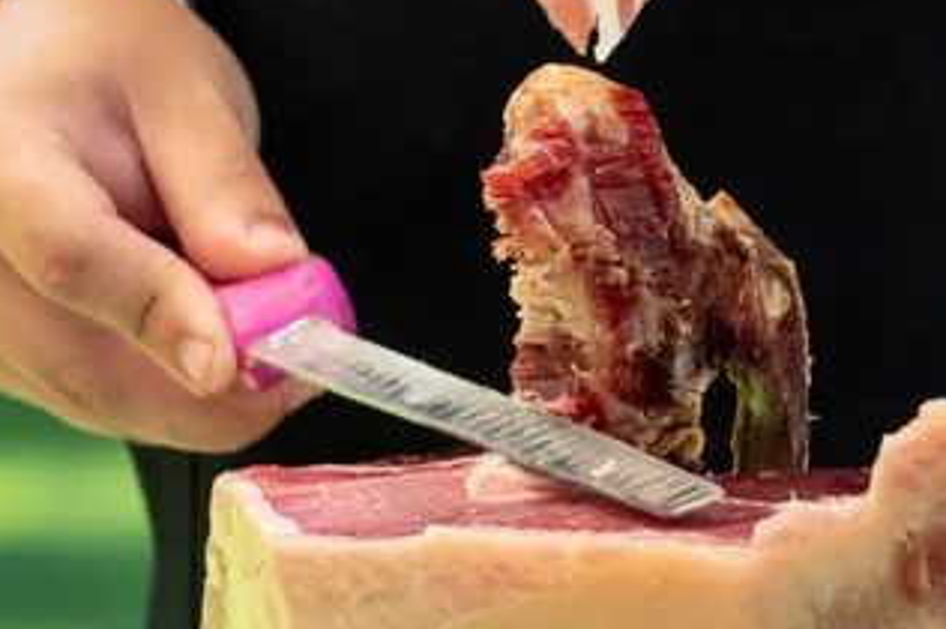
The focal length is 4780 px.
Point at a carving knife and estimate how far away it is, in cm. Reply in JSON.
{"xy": [432, 396], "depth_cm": 138.4}
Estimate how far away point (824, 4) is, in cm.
163.3
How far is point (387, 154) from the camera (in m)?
1.70
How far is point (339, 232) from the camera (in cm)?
172.1
